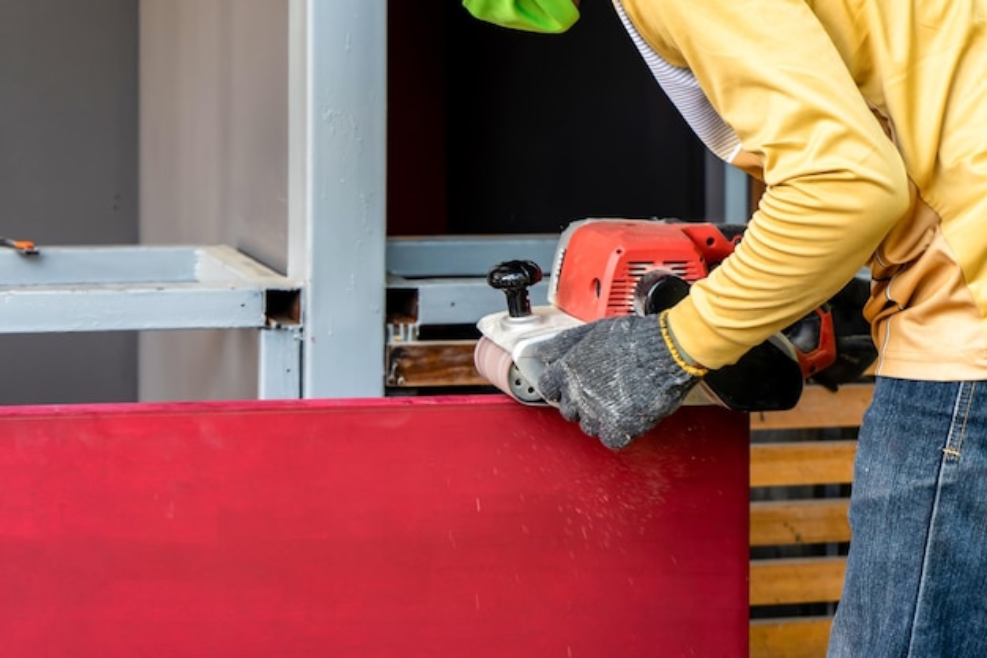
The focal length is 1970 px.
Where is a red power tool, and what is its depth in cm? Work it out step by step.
Position in the image: (642, 289)
Opposite edges: (487, 280), (834, 336)
Apparent size = √((834 − 487)² + (336 − 280)²) = 351 px
Real size ≈ 34.2 cm
Depth = focal length × real size / apparent size = 1970 × 34.2 / 351 = 191.9 cm
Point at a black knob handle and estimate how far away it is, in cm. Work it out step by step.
Position in the image: (516, 284)
Opposite edges: (510, 261), (522, 316)
Apparent size = √((522 − 510)² + (316 − 261)²) = 56 px
Real size ≈ 5.5 cm
Depth = focal length × real size / apparent size = 1970 × 5.5 / 56 = 193.5 cm
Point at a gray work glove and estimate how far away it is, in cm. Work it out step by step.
Position in the image: (614, 377)
Opposite edges: (536, 357), (694, 385)
Apparent size = √((694 − 536)² + (385 − 357)²) = 160 px
Real size ≈ 14.4 cm
Depth = focal length × real size / apparent size = 1970 × 14.4 / 160 = 177.3 cm
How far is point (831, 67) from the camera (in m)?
1.638
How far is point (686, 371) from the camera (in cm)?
175.4
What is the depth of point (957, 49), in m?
1.695
